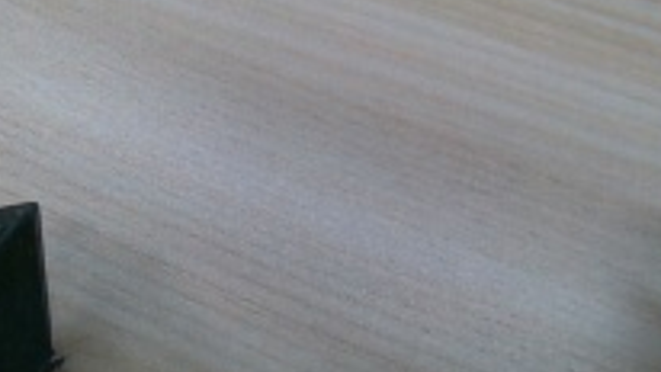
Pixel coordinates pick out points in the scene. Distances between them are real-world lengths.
If I drew a straight line from the spot at pixel 563,94 to the spot at pixel 316,293, how long would it be?
Answer: ~5.5 cm
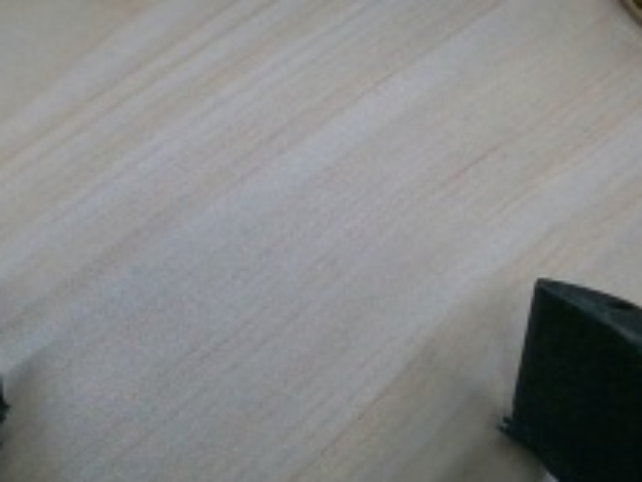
If I drew a straight line from the spot at pixel 121,384 to the spot at pixel 4,434, how long would it be?
Answer: ~2.1 cm
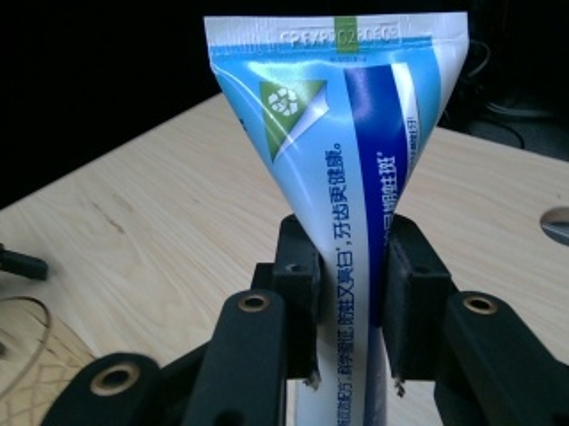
If I drew a straight line from the spot at pixel 379,265 to the spot at pixel 354,141, how long would it be?
Answer: ~2.8 cm
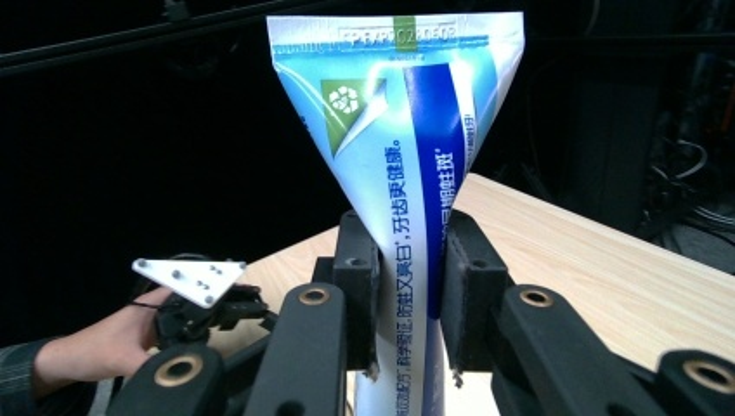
If I drew a straight line from the spot at pixel 257,312 to the spot at pixel 394,215, how long would it be?
Answer: ~35.9 cm
